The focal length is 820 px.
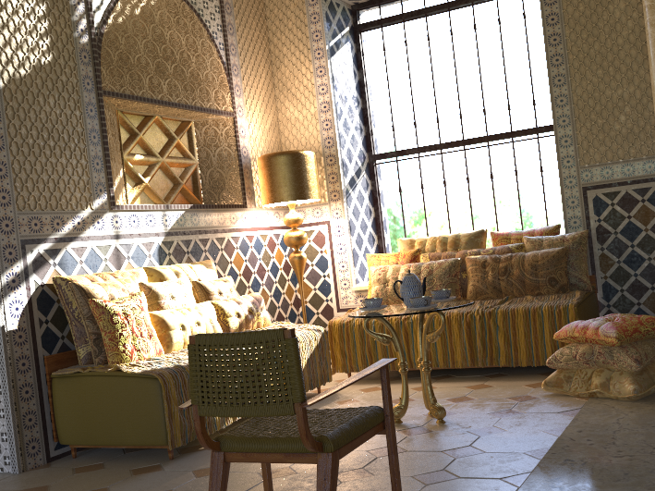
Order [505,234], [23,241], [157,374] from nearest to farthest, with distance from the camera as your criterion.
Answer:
1. [157,374]
2. [23,241]
3. [505,234]

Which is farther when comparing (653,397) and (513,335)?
(513,335)

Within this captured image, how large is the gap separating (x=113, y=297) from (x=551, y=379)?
4.03 meters

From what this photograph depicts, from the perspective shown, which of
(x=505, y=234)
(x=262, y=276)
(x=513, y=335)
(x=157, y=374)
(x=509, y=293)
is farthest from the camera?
(x=262, y=276)

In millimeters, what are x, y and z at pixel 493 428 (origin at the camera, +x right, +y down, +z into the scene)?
(1316, 1448, 6436)

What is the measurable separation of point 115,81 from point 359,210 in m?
4.05

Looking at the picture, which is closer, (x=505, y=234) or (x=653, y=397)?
(x=653, y=397)

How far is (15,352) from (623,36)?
7.13 metres

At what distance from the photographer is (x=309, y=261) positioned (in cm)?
1112

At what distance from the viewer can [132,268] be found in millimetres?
8297

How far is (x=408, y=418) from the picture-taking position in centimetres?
717

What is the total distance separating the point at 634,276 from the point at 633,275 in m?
0.02

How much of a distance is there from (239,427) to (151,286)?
11.9ft

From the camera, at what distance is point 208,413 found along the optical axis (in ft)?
13.4

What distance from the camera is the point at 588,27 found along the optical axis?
9.33 metres

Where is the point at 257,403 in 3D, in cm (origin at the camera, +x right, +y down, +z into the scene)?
(-34, 77, 396)

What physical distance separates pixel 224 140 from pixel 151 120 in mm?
1202

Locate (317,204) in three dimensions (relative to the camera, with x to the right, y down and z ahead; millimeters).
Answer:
(-136, -545, 11017)

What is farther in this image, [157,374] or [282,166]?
[282,166]

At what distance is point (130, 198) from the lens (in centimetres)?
878

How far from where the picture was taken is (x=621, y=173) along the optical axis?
924 cm

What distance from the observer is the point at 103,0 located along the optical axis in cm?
834

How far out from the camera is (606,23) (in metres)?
9.23
